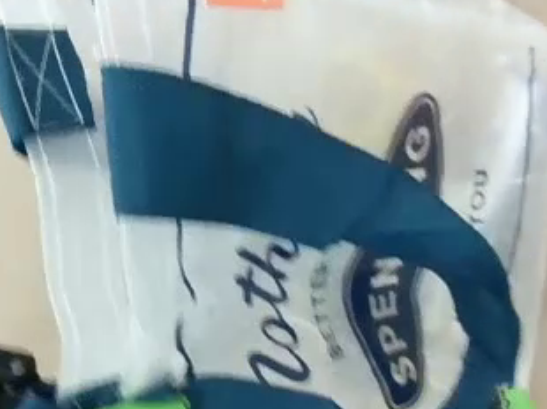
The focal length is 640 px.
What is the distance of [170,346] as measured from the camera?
0.679 feet

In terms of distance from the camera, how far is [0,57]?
0.177 meters

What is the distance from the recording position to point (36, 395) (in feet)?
0.656

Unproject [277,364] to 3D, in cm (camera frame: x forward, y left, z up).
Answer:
(23.7, -0.2, -6.0)

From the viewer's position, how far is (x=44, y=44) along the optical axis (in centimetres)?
18.2

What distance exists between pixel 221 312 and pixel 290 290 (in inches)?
1.12

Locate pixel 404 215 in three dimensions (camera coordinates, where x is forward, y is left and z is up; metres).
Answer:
(0.249, -0.052, -0.004)

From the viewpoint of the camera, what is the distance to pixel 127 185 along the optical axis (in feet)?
0.586

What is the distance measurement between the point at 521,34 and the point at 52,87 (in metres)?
0.256

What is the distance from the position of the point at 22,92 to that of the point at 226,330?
105 millimetres

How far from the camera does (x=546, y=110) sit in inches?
13.71

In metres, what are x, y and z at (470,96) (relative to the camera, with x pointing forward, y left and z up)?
(0.297, -0.095, 0.053)

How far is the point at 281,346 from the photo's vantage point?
0.236 metres

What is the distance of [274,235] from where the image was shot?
21.7cm

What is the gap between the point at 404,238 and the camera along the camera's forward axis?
0.253 metres
